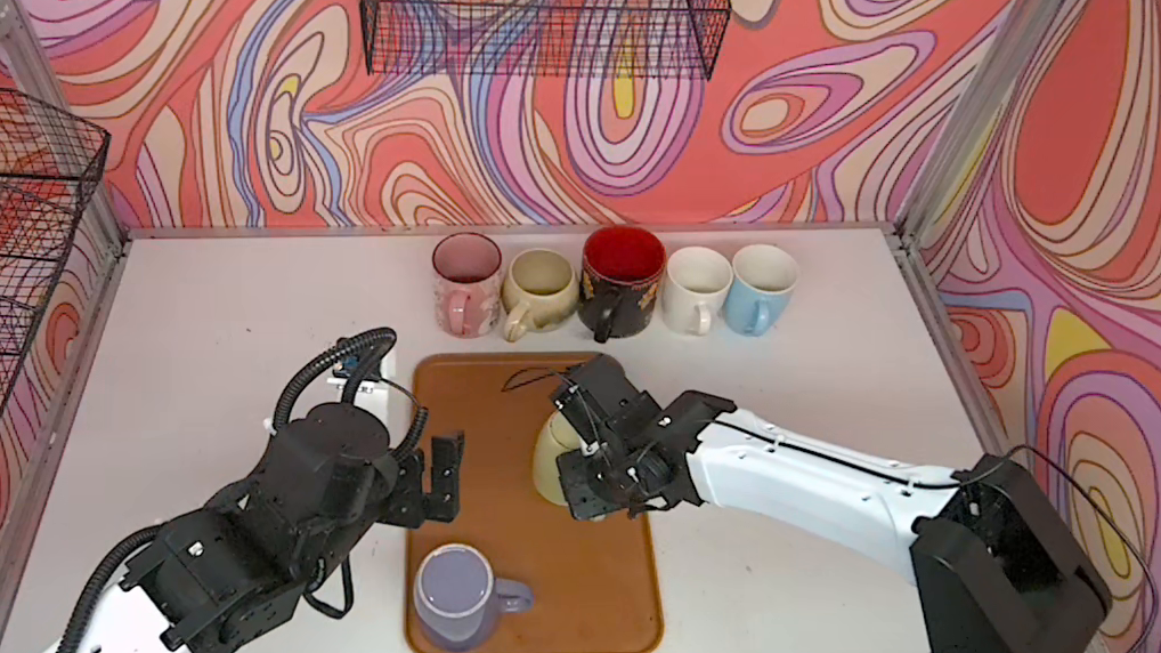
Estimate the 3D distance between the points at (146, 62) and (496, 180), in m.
0.487
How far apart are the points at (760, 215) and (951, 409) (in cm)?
38.0
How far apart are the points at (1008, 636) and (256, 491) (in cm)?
44.2
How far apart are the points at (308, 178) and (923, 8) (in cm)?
82.5
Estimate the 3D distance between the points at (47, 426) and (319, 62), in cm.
58.4
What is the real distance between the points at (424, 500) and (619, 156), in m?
0.685
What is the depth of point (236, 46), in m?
1.043
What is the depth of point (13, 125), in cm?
96.8
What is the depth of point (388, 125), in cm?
113.1
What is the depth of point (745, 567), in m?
0.909
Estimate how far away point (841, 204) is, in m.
1.259
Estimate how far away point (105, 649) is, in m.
0.463
